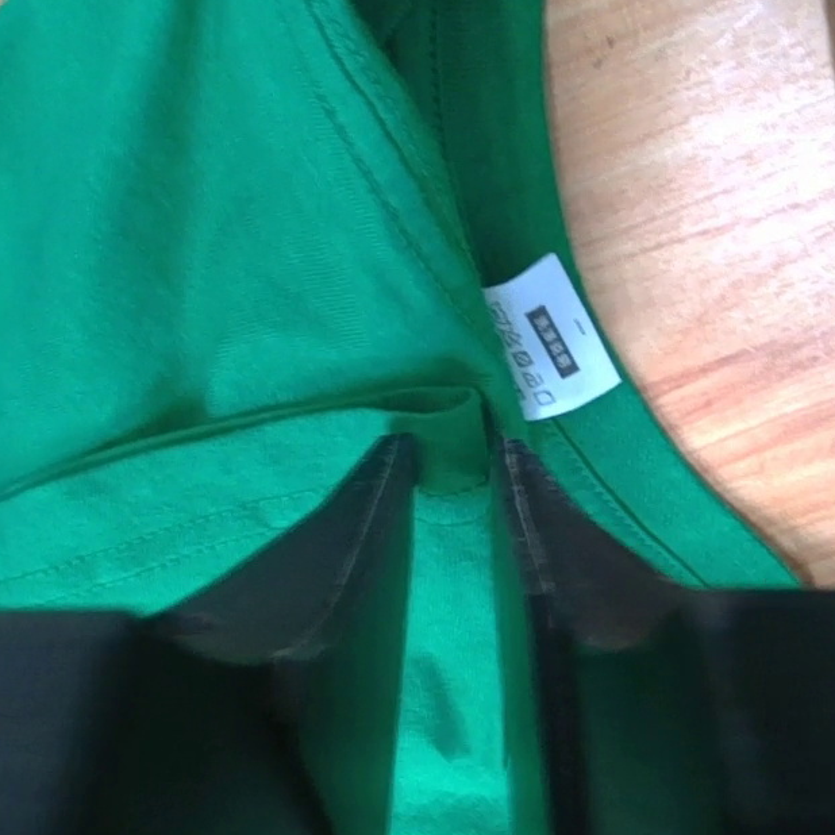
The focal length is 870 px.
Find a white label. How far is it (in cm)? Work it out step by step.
Location: (553, 339)
Edges: (506, 359), (590, 317)
Span in pixels = sqrt((590 - 506)**2 + (359 - 317)**2) = 94 px
Real span ~ 1.7 cm
Distance = focal length * real span / span in pixels = 870 * 1.7 / 94 = 15.7 cm
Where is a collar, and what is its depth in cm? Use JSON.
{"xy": [377, 111], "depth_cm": 13.4}
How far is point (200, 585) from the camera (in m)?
0.184
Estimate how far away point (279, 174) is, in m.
0.147
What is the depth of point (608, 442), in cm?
17.3
